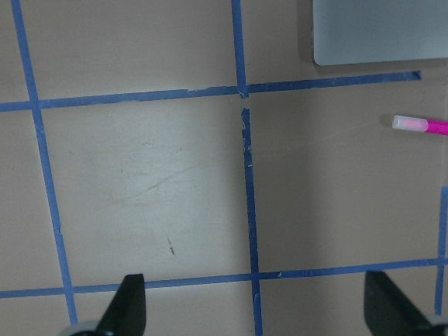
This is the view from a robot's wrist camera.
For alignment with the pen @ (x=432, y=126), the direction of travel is right.
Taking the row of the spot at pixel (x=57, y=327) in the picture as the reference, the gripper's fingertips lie above it.
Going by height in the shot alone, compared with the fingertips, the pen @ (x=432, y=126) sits higher.
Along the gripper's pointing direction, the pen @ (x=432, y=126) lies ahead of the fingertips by 0.27 m.
